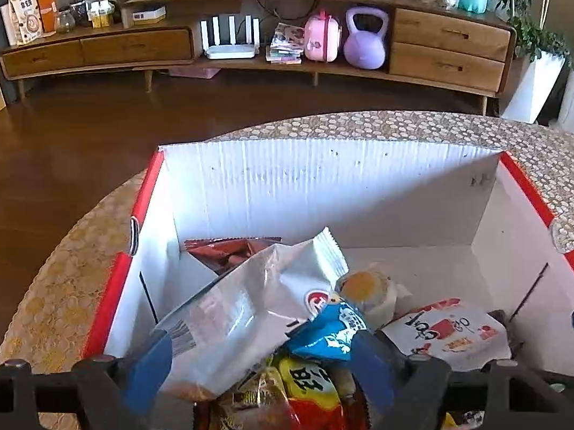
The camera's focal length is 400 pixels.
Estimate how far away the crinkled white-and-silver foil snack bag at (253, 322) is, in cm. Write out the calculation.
Real span ≈ 4.5 cm
Edge pixels: (221, 278), (274, 351)
Span in the image = √((274 − 221)² + (351 − 278)²) = 90 px
Depth = focal length × real span ÷ span in the image = 400 × 4.5 ÷ 90 = 20.0 cm
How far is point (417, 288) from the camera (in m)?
0.315
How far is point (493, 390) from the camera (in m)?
0.076
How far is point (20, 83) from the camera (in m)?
1.840
